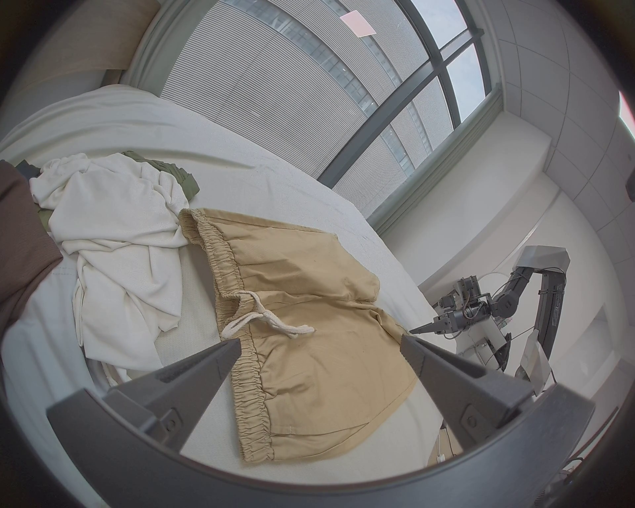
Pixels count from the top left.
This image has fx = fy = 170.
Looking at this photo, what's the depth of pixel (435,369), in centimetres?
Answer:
Roughly 5.4 centimetres.
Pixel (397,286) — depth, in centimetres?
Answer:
Estimated at 68.7 centimetres.
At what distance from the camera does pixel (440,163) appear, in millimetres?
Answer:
It's 1479 millimetres away.
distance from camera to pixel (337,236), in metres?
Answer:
0.589 metres, roughly.
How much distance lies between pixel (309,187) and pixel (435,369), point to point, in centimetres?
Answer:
91.3 centimetres or so.
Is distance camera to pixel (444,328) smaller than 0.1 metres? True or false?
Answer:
False
